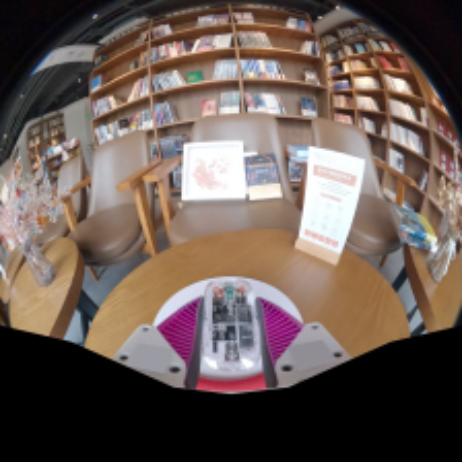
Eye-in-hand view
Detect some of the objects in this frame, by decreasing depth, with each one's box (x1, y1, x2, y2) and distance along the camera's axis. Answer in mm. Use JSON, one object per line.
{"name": "book", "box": [289, 159, 305, 184], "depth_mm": 1717}
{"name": "book", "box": [202, 99, 217, 118], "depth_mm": 1590}
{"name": "book", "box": [301, 97, 318, 118], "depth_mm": 1403}
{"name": "white framed picture", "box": [182, 140, 245, 200], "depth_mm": 834}
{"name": "brown leather chair", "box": [144, 113, 301, 245], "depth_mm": 825}
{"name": "book", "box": [243, 153, 283, 200], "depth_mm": 805}
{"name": "brown leather chair", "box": [64, 130, 157, 266], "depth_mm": 751}
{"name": "brown leather chair", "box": [311, 118, 402, 256], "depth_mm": 550}
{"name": "white menu sign", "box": [295, 146, 365, 264], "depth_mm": 273}
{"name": "round wooden side table", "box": [85, 229, 410, 359], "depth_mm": 243}

